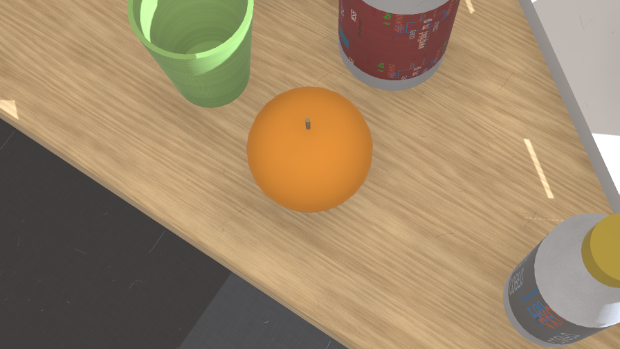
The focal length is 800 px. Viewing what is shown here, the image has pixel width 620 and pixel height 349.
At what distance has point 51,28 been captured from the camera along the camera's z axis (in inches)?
20.76

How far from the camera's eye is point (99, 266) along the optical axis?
1.210m

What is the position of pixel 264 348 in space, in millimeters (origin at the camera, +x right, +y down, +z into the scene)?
(-66, 252, 1164)

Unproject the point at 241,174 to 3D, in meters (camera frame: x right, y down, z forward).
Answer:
(-0.042, 0.000, 0.491)

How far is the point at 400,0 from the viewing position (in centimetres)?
40.6

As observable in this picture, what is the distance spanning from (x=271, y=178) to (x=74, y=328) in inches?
33.22

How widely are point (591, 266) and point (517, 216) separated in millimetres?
133

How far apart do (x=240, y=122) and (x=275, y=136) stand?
0.251ft

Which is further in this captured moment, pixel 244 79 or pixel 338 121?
pixel 244 79

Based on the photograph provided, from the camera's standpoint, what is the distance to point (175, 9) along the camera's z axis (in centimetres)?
47.8

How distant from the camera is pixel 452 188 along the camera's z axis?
0.484m

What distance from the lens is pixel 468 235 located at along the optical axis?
474mm

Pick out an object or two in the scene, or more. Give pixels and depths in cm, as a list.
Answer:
- cup (197, 34): 50.8 cm

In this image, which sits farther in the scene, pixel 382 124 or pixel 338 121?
pixel 382 124

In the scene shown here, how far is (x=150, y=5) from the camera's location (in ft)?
1.496

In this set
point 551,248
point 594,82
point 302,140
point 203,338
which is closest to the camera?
point 551,248

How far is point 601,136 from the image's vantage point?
18.65 inches

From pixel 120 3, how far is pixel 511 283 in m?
0.307
